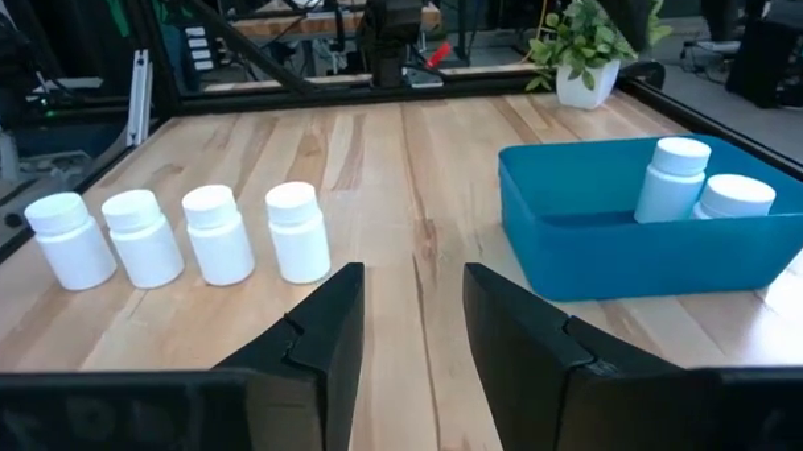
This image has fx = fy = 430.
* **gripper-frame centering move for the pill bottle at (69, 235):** left 0.25 meters, down 0.07 meters
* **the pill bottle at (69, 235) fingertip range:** 0.33 meters
